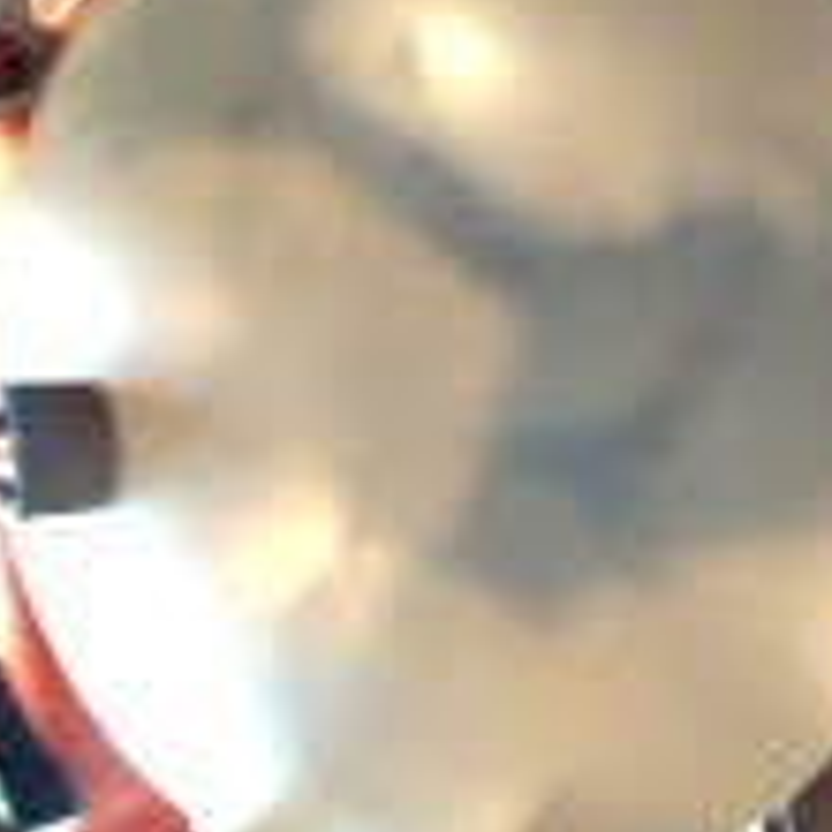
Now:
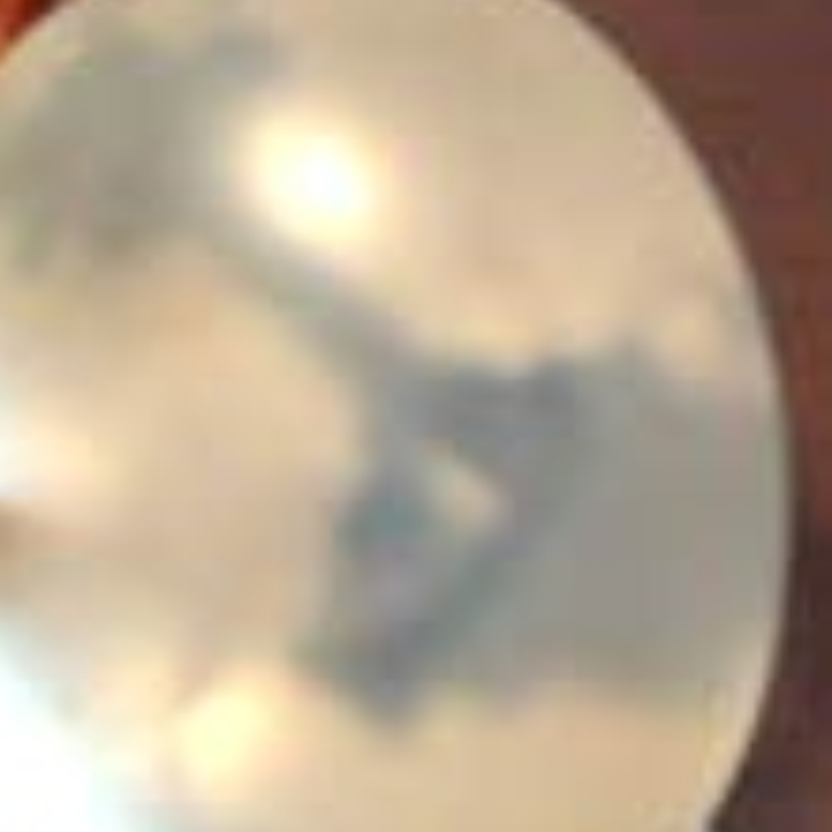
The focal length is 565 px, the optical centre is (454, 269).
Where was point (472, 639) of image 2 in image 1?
[617, 535]
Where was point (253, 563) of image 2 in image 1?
[408, 441]
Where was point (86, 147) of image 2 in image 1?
[235, 26]
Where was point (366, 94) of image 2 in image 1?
out of view
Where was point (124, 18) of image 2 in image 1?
out of view
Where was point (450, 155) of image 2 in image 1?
[628, 35]
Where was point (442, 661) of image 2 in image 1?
[585, 553]
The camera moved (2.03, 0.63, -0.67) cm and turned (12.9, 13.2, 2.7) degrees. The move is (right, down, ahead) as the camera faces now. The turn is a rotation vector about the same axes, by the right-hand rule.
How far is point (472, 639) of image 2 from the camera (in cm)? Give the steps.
Match in image 1: (617, 535)
Lens distortion: too large to triangulate
Depth by eye ≈ 22.3 cm
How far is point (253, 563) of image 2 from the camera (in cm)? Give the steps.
Match in image 1: (408, 441)
Lens distortion: too large to triangulate
Depth by eye ≈ 26.1 cm
